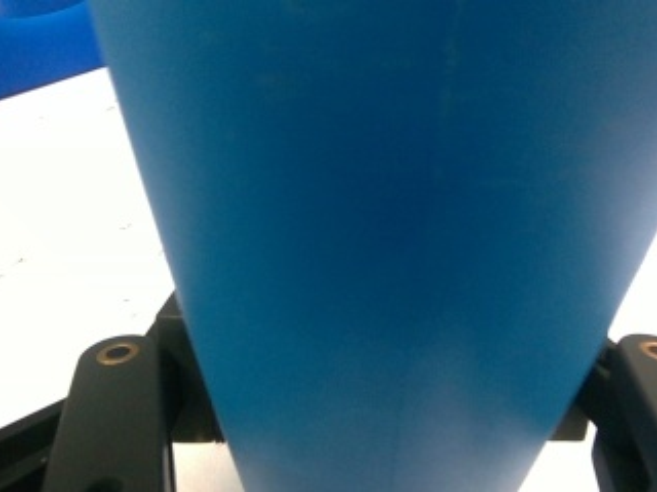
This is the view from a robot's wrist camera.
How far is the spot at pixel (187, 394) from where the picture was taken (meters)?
It's 0.081 m away.
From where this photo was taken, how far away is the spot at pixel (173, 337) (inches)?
Roughly 3.1 in.
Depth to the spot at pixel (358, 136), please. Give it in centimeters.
Approximately 3.6 cm.
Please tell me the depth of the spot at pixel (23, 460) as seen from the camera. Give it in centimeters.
It's roughly 6.5 cm from the lens.
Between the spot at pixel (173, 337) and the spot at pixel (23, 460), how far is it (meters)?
0.027 m or so.
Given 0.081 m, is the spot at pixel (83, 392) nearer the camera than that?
Yes
